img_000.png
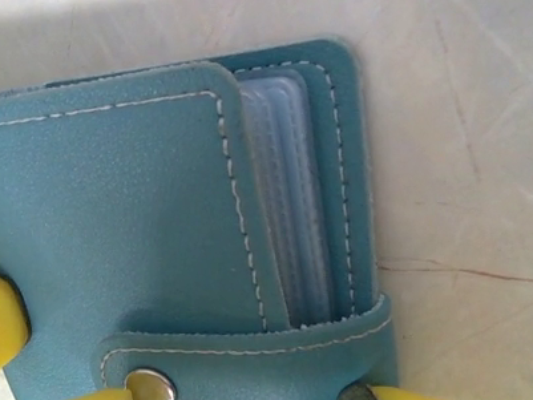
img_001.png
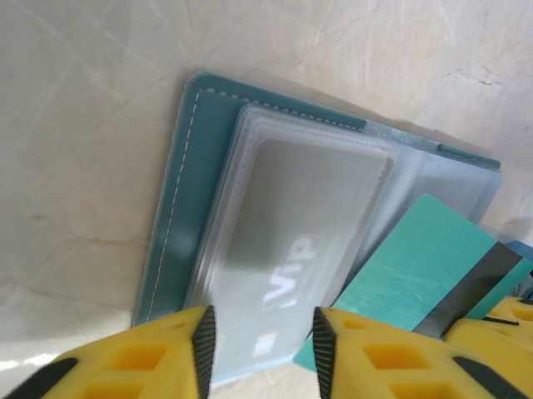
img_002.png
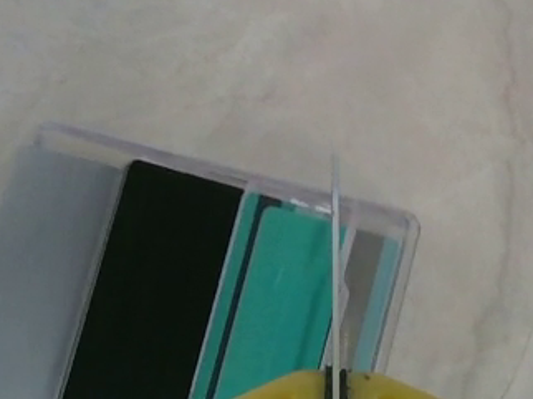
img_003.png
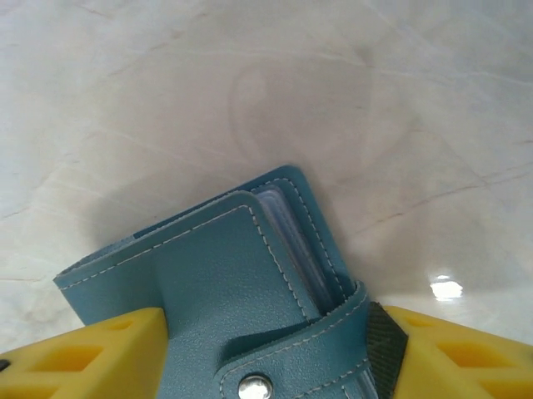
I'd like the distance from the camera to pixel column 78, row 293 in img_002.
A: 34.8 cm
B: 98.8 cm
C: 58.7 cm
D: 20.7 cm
D
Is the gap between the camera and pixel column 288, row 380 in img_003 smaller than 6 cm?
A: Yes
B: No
B
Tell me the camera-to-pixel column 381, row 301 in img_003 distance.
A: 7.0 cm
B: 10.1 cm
B
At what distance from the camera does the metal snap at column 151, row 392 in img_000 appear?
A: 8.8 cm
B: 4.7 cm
A
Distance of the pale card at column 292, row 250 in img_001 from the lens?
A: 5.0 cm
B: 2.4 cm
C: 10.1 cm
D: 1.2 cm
C
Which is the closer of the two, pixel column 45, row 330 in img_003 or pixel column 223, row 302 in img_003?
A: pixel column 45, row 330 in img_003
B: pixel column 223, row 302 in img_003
B
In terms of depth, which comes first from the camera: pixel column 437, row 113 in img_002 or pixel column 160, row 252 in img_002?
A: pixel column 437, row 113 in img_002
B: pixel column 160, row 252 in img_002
B
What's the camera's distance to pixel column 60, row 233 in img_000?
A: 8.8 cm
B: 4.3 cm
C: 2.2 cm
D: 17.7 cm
A
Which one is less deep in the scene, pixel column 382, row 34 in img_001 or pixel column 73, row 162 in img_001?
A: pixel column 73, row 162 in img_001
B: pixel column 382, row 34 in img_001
A
